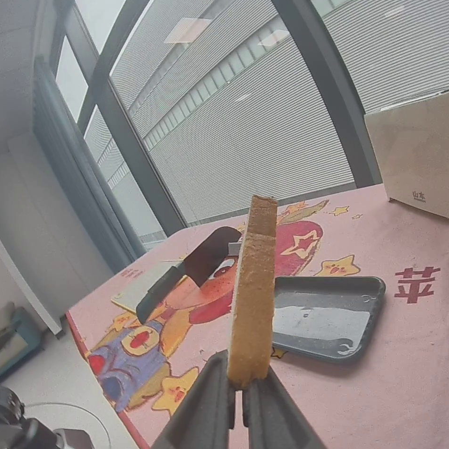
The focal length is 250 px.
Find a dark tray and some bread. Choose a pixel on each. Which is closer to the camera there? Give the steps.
Dark tray: pixel (324, 318), depth ≈ 23.9 cm
Bread: pixel (255, 282), depth ≈ 8.1 cm
Comparison: 8.1 < 23.9
Closer: bread
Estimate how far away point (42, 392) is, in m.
1.659
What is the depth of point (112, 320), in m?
0.496
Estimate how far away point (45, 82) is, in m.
1.792
